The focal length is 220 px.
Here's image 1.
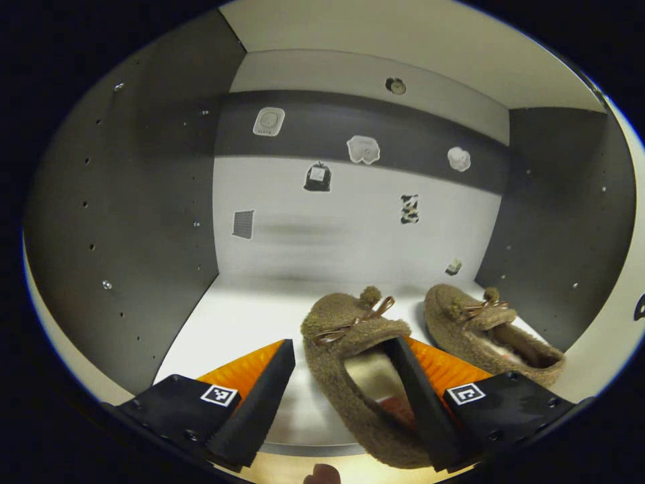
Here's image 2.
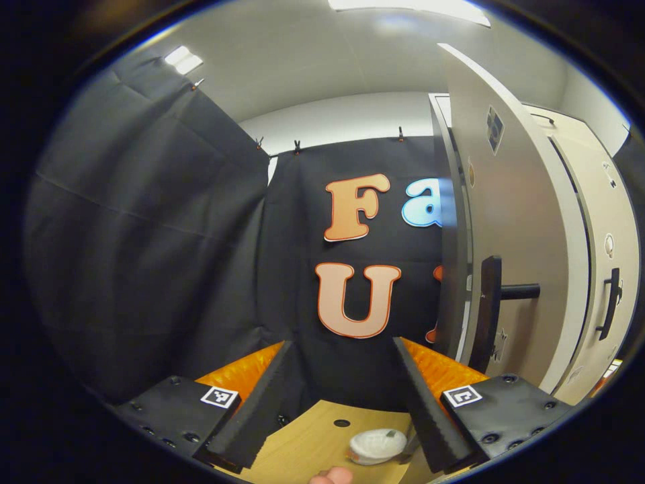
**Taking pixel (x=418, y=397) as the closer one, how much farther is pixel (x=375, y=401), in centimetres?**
55.8 centimeters

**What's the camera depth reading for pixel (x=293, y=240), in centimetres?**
85.3 centimeters

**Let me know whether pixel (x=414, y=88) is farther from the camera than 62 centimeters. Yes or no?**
yes

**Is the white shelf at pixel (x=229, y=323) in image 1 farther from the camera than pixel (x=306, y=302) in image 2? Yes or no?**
no

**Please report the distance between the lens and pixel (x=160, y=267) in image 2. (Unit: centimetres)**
46.1 centimeters

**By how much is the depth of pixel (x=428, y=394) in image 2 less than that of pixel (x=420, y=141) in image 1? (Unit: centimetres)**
19.5 centimeters

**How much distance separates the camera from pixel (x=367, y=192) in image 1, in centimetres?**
30.1 centimeters

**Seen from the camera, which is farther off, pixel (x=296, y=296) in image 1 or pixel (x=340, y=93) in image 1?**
pixel (x=296, y=296) in image 1

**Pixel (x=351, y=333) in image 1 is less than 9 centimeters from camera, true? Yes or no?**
no

